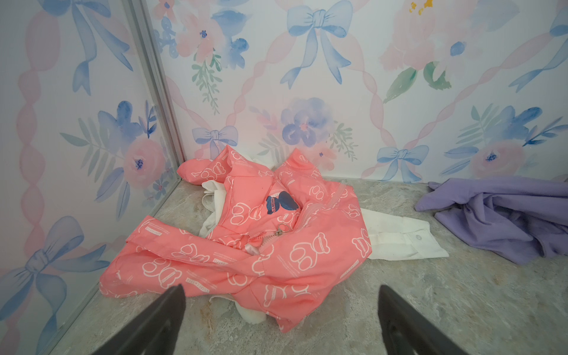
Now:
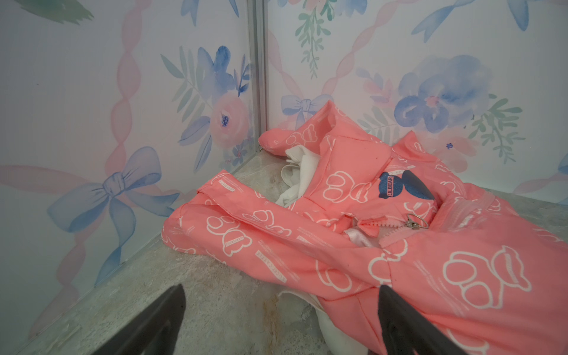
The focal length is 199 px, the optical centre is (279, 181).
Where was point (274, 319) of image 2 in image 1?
[209, 317]
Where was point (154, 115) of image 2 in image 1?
[65, 187]
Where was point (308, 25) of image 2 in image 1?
[201, 74]
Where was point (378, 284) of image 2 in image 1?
[258, 275]
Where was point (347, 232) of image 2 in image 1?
[245, 247]
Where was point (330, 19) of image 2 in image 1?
[219, 70]
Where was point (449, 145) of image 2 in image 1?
[321, 154]
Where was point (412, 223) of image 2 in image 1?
[278, 232]
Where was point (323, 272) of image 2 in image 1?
[231, 278]
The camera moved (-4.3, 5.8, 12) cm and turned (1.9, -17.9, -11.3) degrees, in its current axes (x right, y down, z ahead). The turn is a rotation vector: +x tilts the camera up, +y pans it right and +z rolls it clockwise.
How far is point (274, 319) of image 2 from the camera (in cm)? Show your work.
Same point in image 1: (209, 317)
Lens distortion: small, but non-square pixels can throw off triangulation
Depth by eye ≈ 21.4 cm
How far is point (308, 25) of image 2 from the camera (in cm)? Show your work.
Same point in image 1: (201, 74)
Lens distortion: small, but non-square pixels can throw off triangulation
Depth by eye ≈ 43.6 cm
